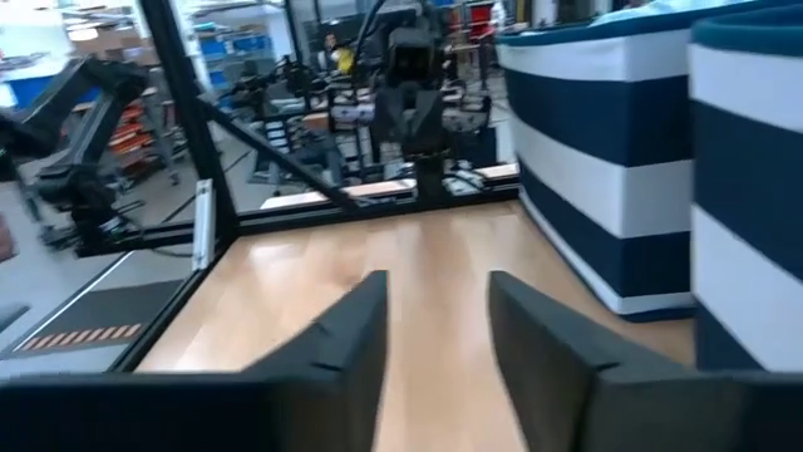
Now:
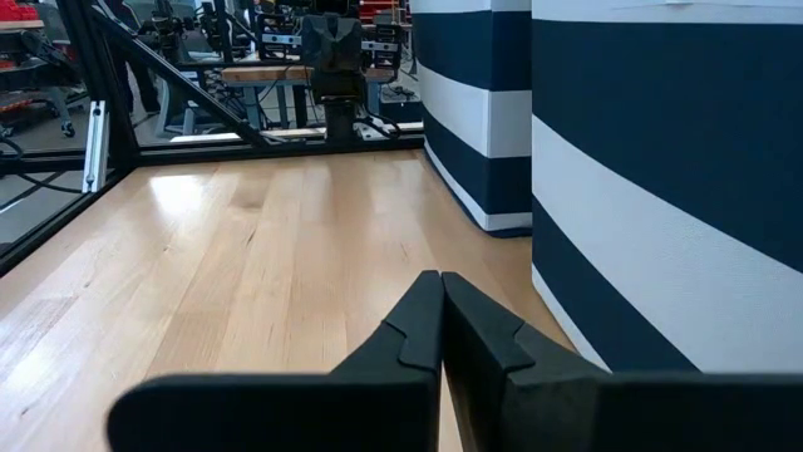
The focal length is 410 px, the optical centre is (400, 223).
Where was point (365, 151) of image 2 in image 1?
[456, 206]
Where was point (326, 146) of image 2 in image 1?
[417, 205]
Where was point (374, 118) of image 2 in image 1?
[461, 167]
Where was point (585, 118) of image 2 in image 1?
[802, 235]
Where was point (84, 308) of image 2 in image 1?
hidden
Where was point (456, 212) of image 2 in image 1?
[573, 285]
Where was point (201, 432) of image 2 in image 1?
on the gripper
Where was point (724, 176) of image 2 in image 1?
out of view
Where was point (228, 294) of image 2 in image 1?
hidden
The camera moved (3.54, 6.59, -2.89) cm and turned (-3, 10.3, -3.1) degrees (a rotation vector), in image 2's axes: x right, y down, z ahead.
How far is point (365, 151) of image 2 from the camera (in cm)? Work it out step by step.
Match in image 1: (456, 206)
Lens distortion: small
Without the rotation = (456, 206) rotated by (3, -10.3, 3.1) degrees = (383, 186)
Parallax in y = 186 - 151 = 35 px
Pixels from centre = 186 - 223 = -37 px
Depth = (focal length * move down - pixels from centre * move ahead) / parallax = (410 * 6.59 - (-37) * (-2.89)) / 35 = (2701.9 - 106.93) / 35 = 2594.97 / 35 = 74.1 cm
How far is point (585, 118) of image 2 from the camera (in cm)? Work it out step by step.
Match in image 1: (802, 235)
Lens distortion: small
Without the rotation = (802, 235) rotated by (3, -10.3, 3.1) degrees = (677, 230)
Parallax in y = 230 - 118 = 112 px
Pixels from centre = 230 - 223 = 7 px
Depth = (focal length * move down - pixels from centre * move ahead) / parallax = (410 * 6.59 - 7 * (-2.89)) / 112 = (2701.9 - (-20.23)) / 112 = 2722.13 / 112 = 24.3 cm
